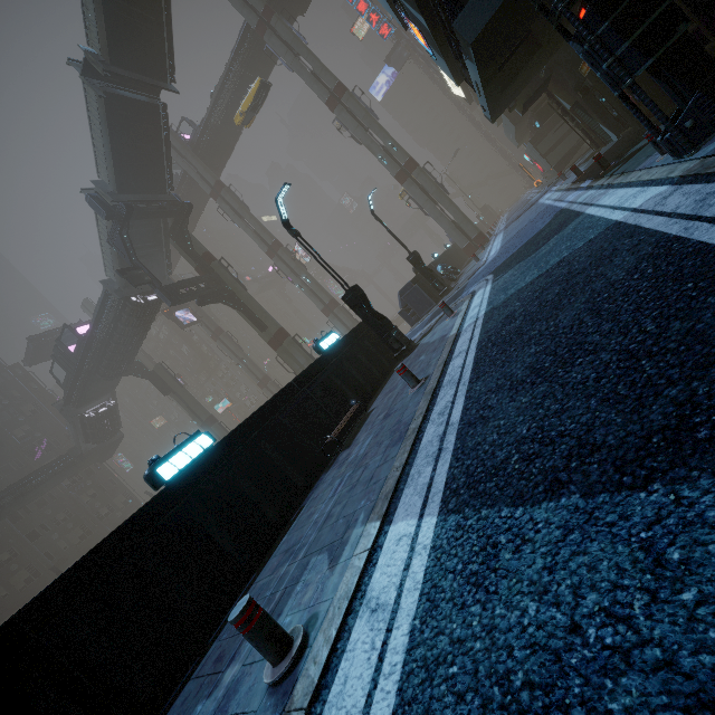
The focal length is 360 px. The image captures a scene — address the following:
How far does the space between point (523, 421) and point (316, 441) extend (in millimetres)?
5779

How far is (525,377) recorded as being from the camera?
3826mm

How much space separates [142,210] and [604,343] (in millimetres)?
30637

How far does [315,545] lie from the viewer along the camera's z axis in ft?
15.2

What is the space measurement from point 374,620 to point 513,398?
2.34 m

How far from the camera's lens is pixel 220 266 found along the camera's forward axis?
30516 millimetres

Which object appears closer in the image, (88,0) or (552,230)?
(552,230)

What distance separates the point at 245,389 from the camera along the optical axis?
78.2m

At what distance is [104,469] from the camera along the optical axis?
51.3 meters

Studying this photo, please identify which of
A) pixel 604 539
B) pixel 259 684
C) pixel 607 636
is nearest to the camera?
pixel 607 636

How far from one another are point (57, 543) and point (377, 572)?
57.2 m

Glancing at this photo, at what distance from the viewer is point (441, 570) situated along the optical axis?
7.97ft

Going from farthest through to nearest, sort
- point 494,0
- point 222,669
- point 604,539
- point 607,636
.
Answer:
point 494,0 → point 222,669 → point 604,539 → point 607,636

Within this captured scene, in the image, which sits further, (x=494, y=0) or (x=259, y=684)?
(x=494, y=0)

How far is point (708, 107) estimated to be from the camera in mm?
5160

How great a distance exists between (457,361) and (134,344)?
3491 cm

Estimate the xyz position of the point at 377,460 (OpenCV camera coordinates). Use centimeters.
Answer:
(30, 159, 550)

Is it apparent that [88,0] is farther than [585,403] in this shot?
Yes

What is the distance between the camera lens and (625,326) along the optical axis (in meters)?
3.10

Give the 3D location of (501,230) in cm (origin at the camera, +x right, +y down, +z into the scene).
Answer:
(1167, -1031, 2906)

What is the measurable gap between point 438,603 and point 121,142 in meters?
31.2

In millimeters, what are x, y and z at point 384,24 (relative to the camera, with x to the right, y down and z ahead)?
(2830, -34485, 36969)

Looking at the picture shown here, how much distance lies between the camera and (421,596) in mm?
2383
